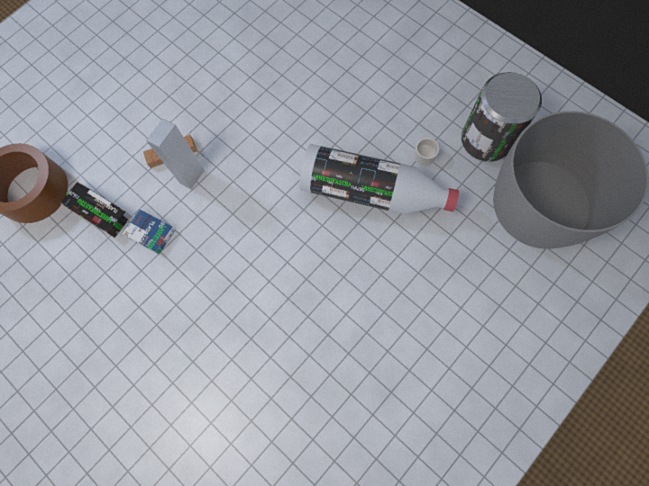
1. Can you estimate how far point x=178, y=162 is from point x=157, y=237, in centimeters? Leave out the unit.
11.0
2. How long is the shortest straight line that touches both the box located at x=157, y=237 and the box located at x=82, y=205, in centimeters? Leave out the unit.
1.0
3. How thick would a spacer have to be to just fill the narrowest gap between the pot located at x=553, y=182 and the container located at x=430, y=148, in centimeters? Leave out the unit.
8.6
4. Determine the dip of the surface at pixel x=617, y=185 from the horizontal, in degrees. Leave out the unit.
84
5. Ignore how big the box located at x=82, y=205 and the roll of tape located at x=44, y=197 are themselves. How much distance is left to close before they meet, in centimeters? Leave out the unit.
1.3
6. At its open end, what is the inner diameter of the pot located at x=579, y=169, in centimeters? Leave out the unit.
15.1
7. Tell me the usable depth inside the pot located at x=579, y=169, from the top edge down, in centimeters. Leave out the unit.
10.6
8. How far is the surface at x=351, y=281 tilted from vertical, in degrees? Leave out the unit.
90
